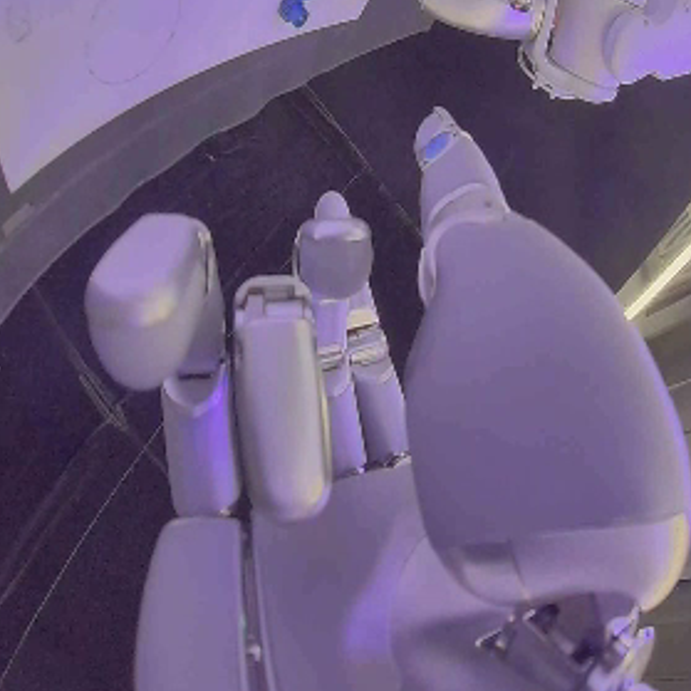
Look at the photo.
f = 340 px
Prompt: Find the depth of the spot at pixel [261, 97]. Report lengths in cm. Use a full sentence.
Response: Looking through the camera, the spot at pixel [261, 97] is about 33.1 cm away.

Prompt: If I drew a straight line from the spot at pixel [340, 40] to the spot at pixel [293, 8], how long would it be (cm)? Use a full sentence.
Response: The distance from the spot at pixel [340, 40] to the spot at pixel [293, 8] is 18.1 cm.

Prompt: Report the depth value at the spot at pixel [409, 206]. Report lengths in cm. Use a full sentence.
Response: The spot at pixel [409, 206] lies at roughly 88.0 cm from the camera.

Prompt: Depth of the spot at pixel [226, 152] from the viewer (cm)? Use a full sentence.
Response: Along the camera's viewing axis, the spot at pixel [226, 152] is 68.2 cm out.

Prompt: The spot at pixel [432, 35] vs the spot at pixel [340, 40]: is the first one farther from the camera? (yes/no)
Response: Yes.

Prompt: Which has the larger distance to the camera, the spot at pixel [276, 120] or the spot at pixel [293, 8]? Use a full sentence.
Response: Between the spot at pixel [293, 8] and the spot at pixel [276, 120], the one that lies farther from the camera is the spot at pixel [276, 120].

Prompt: Say how far the spot at pixel [409, 206] is from the spot at pixel [226, 152]. Report lengths in cm. Use a full sentence.
Response: The direct distance between the spot at pixel [409, 206] and the spot at pixel [226, 152] works out to 49.7 cm.

Prompt: What's the spatial distance between the spot at pixel [432, 35] and the spot at pixel [276, 120] (cm)? Use a full sentence.
Response: Going straight from the spot at pixel [432, 35] to the spot at pixel [276, 120] covers 41.8 cm.

